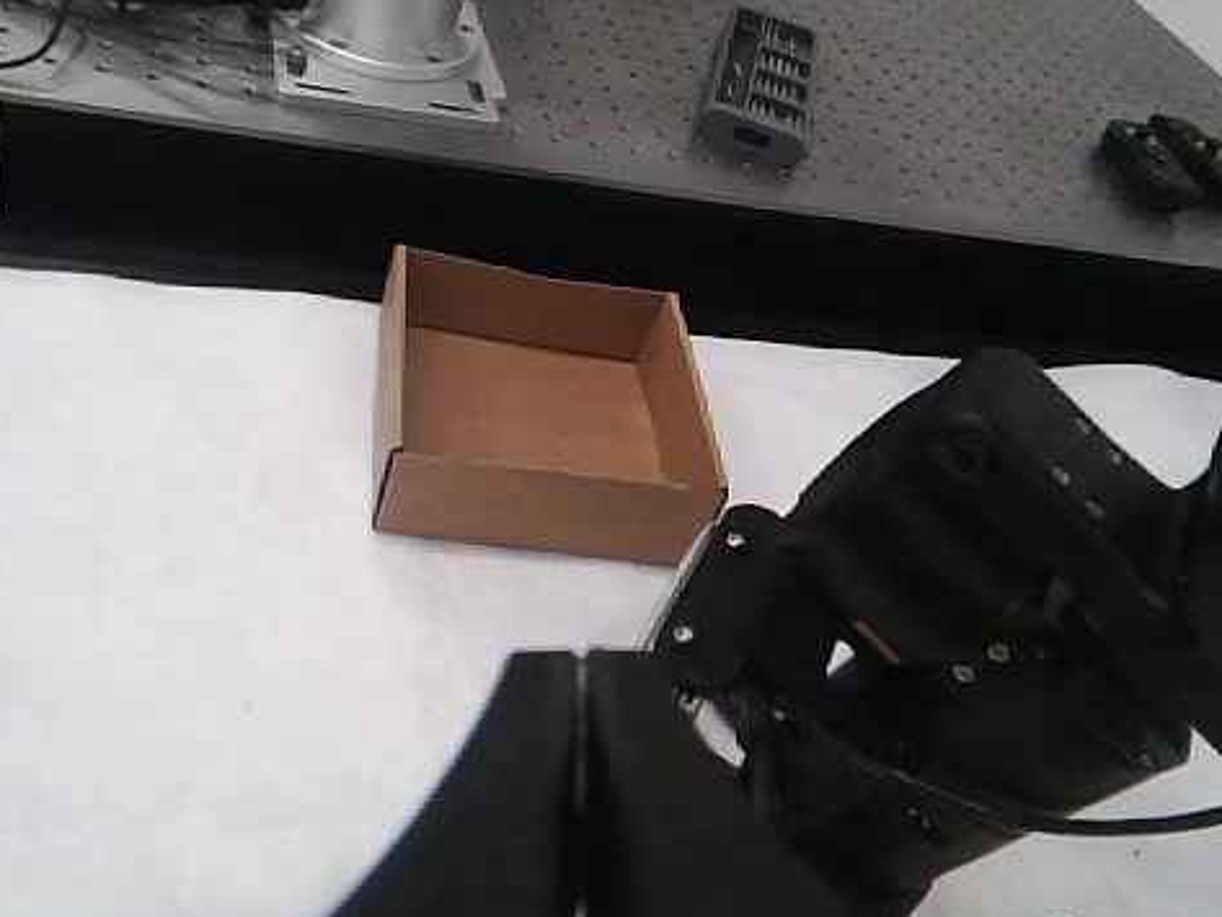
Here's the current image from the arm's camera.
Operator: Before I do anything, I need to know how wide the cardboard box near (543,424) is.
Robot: 15.8 cm.
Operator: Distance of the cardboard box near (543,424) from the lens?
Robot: 64.1 cm.
